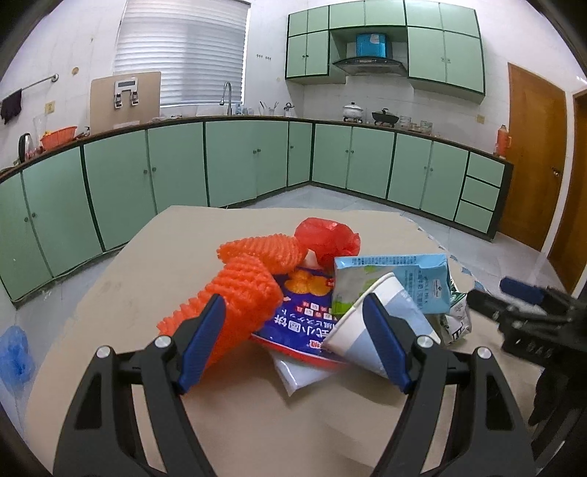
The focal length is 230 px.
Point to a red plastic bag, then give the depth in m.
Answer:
[327,239], 0.231 m

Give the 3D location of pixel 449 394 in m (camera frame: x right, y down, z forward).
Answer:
(0.134, 0.134, 0.125)

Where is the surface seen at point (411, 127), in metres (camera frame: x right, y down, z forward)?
(1.159, -1.127, 1.815)

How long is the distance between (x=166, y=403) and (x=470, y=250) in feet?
6.499

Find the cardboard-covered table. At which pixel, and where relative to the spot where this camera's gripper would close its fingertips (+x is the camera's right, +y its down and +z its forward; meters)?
(176, 264), offset (-0.169, -0.001, 0.158)

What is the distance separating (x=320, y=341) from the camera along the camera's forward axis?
169 millimetres

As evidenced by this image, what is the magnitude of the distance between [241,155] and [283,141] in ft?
1.736

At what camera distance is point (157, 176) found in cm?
123.1

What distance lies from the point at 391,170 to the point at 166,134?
6.467ft

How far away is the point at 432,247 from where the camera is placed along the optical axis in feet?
1.144

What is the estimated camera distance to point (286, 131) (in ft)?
6.645

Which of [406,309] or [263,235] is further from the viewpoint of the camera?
[263,235]

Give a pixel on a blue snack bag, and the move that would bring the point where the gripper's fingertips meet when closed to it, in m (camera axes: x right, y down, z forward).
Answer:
(305, 323), offset (0.009, 0.035, 0.052)

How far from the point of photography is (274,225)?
41.2cm

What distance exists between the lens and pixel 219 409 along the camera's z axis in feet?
0.415

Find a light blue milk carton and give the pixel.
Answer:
(400,279)

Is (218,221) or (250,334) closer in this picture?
(250,334)

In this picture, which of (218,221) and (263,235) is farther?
(218,221)

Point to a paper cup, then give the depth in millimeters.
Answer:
(352, 334), 144 millimeters

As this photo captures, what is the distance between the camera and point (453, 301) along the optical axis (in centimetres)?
16.9

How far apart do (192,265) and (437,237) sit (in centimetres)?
181.5

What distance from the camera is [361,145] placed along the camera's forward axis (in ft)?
6.862
